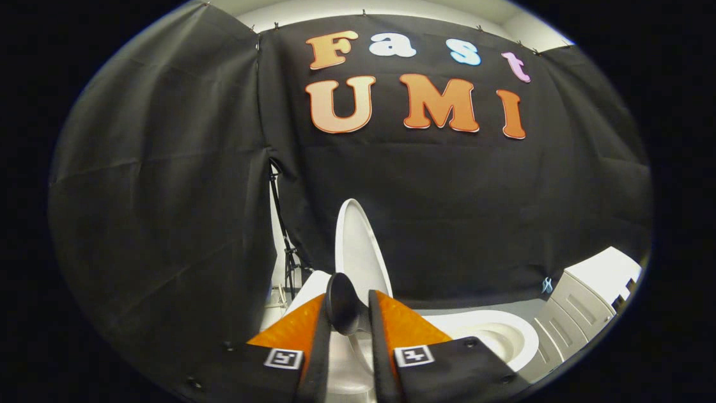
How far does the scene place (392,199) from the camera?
1044 mm

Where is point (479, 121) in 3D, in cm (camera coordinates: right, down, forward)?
(62.2, -47.5, 87.3)

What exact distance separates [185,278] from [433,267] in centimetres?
121.6

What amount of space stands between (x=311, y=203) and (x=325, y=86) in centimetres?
75.8

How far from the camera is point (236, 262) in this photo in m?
0.76

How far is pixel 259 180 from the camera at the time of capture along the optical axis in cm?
96.6

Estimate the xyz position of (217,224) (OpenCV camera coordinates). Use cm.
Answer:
(-54.4, 9.7, 67.5)

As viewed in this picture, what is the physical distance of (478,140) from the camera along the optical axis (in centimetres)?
89.7

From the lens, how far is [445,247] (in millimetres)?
1068

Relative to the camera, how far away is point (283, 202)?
1.15 m

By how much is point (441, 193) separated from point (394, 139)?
15.04 inches

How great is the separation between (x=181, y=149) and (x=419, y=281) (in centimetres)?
139.9

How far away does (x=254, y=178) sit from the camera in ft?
3.05

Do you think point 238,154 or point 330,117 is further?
point 330,117

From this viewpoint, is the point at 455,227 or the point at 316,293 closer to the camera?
the point at 316,293

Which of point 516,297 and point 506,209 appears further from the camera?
point 516,297

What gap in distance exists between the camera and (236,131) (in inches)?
31.23
